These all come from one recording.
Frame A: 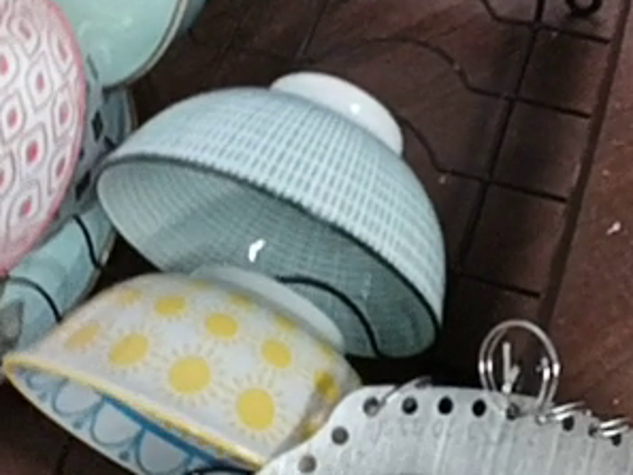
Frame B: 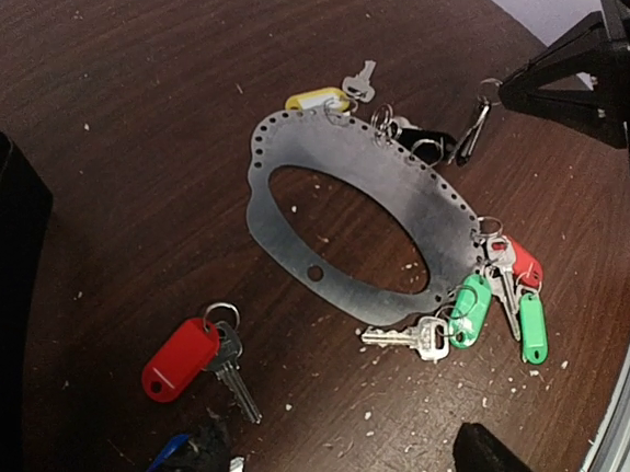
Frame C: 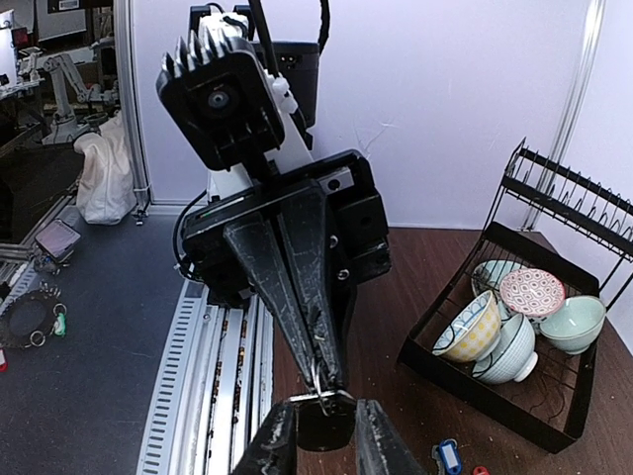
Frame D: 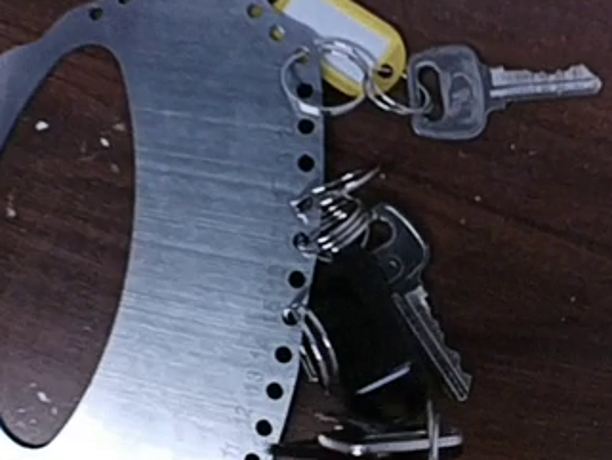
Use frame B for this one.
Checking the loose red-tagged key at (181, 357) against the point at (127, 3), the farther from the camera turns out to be the point at (127, 3).
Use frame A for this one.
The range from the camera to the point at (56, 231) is 26 centimetres.
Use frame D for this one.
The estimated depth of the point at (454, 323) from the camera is 16 centimetres.
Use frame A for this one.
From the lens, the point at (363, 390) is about 15 centimetres away.
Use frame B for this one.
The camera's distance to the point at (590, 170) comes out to 30 centimetres.
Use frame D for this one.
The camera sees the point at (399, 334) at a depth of 16 centimetres.
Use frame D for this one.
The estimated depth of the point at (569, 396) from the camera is 15 centimetres.
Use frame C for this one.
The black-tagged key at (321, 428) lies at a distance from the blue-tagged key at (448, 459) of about 34 centimetres.
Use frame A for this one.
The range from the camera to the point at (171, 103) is 32 centimetres.
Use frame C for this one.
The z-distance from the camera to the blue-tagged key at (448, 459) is 33 centimetres.
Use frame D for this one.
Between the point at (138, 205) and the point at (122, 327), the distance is 3 centimetres.
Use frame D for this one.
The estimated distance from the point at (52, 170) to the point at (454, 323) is 12 centimetres.
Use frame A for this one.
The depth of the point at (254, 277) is 19 centimetres.
